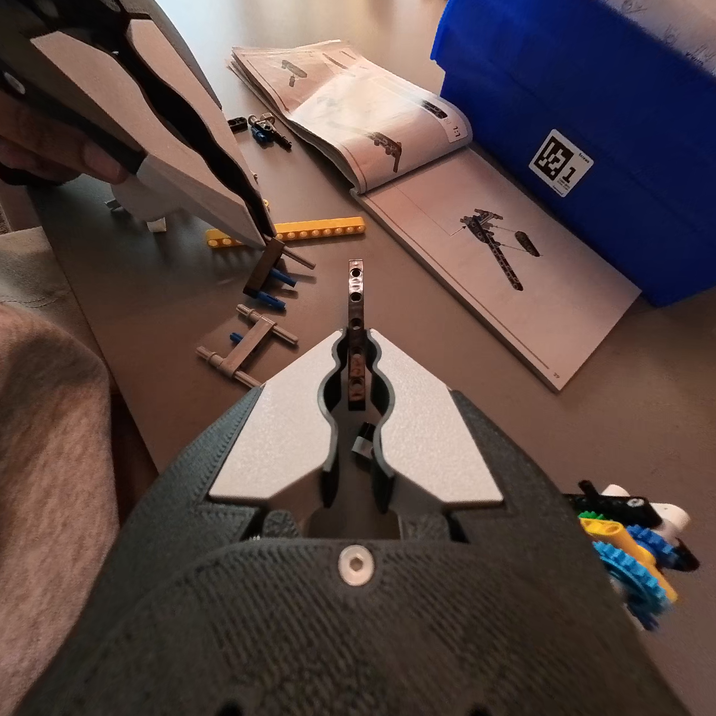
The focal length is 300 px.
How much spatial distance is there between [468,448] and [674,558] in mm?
92

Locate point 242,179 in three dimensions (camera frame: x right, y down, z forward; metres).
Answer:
(-0.062, -0.095, 0.161)

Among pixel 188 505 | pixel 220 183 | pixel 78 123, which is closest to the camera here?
pixel 188 505

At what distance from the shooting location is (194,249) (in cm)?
18.4

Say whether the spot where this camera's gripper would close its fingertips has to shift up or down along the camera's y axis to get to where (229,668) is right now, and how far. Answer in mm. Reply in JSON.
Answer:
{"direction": "down", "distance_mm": 55}

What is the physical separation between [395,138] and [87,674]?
284mm

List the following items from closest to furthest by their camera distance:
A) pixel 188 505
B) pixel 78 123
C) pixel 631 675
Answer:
pixel 631 675 < pixel 188 505 < pixel 78 123

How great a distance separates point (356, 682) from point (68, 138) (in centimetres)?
20.5

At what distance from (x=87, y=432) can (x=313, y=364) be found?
0.11 m

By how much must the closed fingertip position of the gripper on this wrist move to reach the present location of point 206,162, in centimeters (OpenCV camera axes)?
(-8.0, -8.9, 0.5)

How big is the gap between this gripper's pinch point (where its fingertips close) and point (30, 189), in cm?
21.8

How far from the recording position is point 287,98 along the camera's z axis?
0.24 meters

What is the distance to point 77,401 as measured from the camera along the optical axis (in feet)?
0.43

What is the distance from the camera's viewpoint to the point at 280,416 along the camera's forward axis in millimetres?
84

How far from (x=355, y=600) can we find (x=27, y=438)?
14.4cm

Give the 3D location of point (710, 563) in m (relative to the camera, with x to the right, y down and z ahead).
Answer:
(0.186, 0.109, 0.159)

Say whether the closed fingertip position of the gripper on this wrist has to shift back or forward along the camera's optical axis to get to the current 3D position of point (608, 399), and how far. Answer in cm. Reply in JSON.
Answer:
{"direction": "forward", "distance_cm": 3.6}

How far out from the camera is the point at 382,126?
228 millimetres

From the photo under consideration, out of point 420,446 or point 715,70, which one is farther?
point 715,70

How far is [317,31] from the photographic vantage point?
306mm

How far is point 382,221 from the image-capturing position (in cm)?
21.5

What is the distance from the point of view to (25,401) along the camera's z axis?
11.7cm

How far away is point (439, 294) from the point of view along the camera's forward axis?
0.20 meters

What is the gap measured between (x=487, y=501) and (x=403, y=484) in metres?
0.02

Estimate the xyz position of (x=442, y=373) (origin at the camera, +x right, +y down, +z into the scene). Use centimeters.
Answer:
(5.0, 0.9, 17.8)

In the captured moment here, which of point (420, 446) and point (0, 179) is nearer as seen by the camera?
point (420, 446)

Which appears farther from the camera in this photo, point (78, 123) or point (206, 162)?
point (206, 162)
